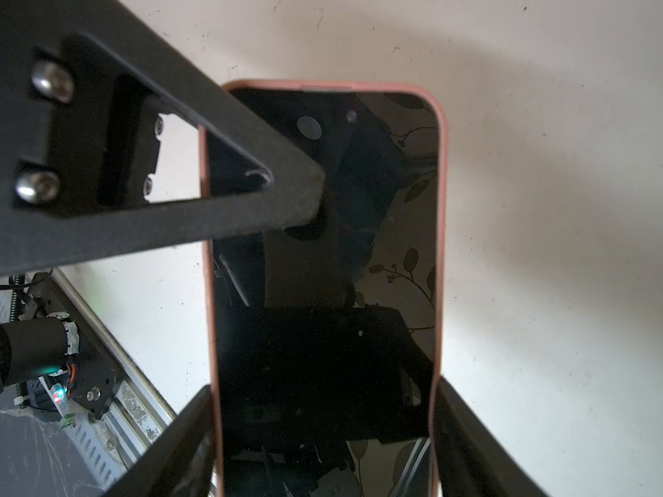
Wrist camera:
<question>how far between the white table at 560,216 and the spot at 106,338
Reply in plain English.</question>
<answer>Measured point to point, the white table at 560,216 and the spot at 106,338 are 46 cm apart.</answer>
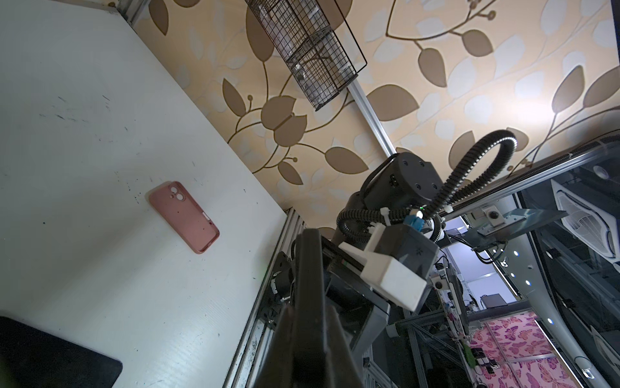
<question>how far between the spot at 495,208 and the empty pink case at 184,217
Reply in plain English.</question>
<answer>Measured point to point, the spot at 495,208 and the empty pink case at 184,217 are 89 cm apart.</answer>
